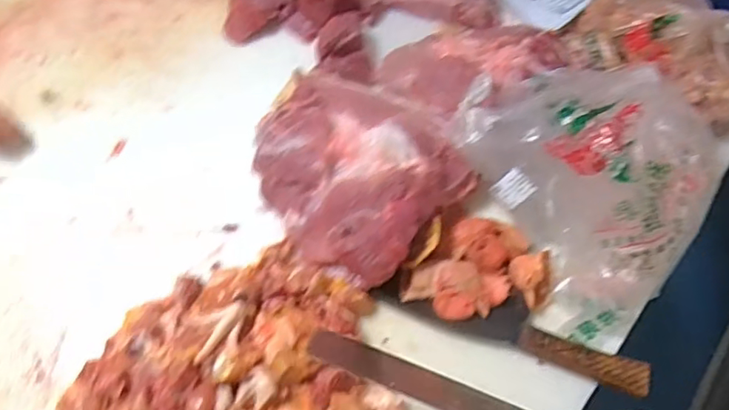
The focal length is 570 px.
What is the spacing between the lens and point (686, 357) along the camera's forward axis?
4.840ft

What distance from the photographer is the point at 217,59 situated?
3.145 feet

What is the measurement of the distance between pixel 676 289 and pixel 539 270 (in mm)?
978

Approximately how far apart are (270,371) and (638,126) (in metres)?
0.595

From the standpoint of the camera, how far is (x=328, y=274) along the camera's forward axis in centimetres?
73.5

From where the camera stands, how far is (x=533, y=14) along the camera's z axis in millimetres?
1030

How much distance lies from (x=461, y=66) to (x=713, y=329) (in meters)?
1.164

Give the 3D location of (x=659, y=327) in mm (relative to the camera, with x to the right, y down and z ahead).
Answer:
(764, 316, 1490)

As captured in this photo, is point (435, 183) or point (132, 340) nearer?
point (132, 340)

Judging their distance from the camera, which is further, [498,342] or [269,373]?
[498,342]

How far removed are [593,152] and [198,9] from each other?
729mm

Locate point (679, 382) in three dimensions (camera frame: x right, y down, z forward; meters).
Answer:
(0.800, 0.449, 1.469)

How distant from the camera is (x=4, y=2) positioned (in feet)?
3.110

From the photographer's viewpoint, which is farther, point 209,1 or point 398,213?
point 209,1

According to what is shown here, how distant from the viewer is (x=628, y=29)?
96.1 centimetres

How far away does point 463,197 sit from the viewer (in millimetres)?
787

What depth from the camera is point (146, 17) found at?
3.243 ft

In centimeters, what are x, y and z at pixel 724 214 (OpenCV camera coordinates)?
(102.1, 2.7, 161.4)

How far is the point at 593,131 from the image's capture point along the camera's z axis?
28.09 inches

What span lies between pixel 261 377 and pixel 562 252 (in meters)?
0.414

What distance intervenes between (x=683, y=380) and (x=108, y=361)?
139.7cm

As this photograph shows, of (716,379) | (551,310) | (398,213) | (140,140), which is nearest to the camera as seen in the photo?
(398,213)

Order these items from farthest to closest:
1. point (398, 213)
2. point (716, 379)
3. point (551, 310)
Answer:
point (716, 379), point (551, 310), point (398, 213)
